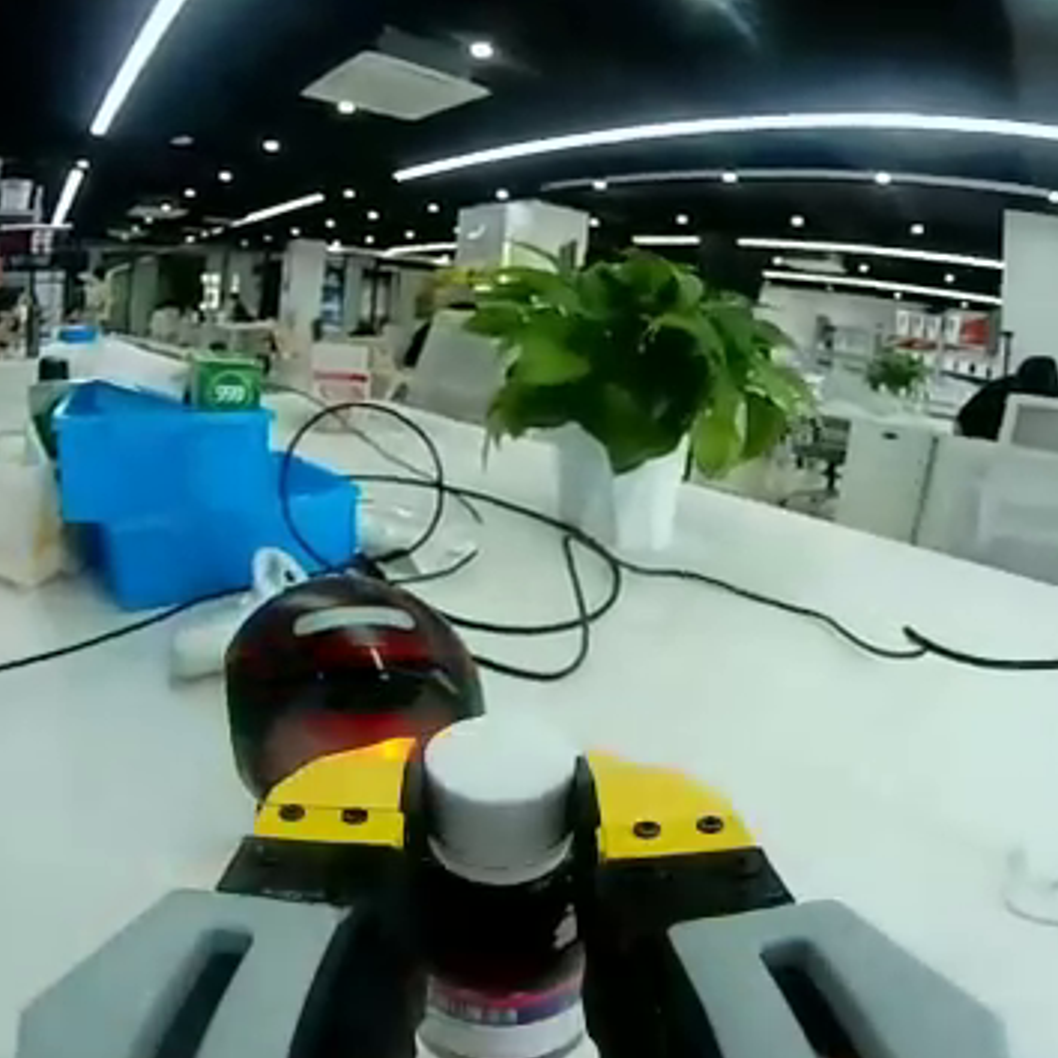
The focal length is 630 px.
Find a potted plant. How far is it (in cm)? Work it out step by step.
Position in the image: (635, 360)
Edge pixels: (530, 267), (717, 473)
Size in the image = sqrt((717 - 530)**2 + (473 - 267)**2) = 278 px
True size ~ 27.3 cm
Distance from the camera = focal length * true size / size in the image = 630 * 27.3 / 278 = 61.9 cm
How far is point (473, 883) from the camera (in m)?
0.09
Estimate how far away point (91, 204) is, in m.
4.99
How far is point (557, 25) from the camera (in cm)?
296.5
